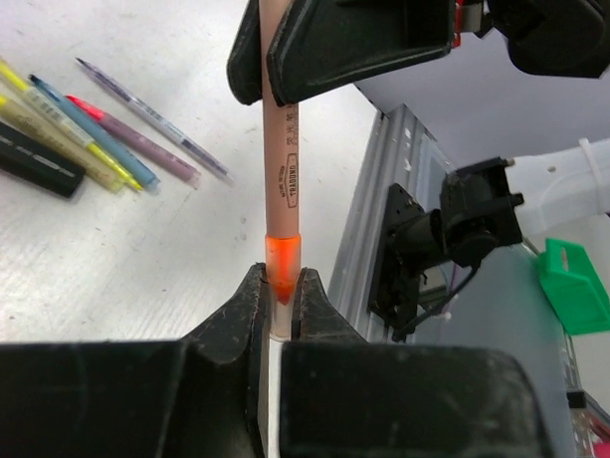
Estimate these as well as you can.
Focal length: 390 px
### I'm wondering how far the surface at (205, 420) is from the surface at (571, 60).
25.7 centimetres.

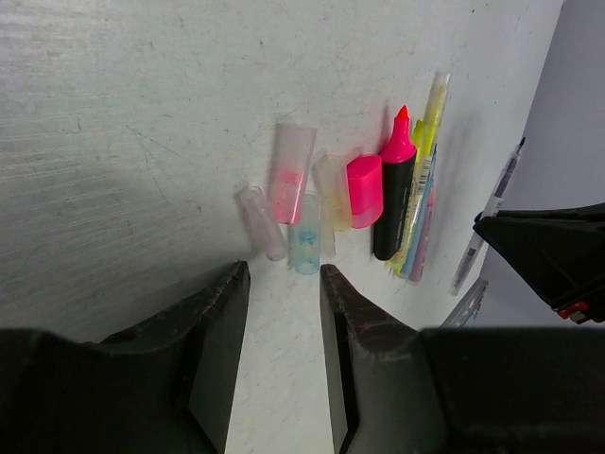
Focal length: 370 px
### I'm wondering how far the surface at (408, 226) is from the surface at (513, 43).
22.7 centimetres.

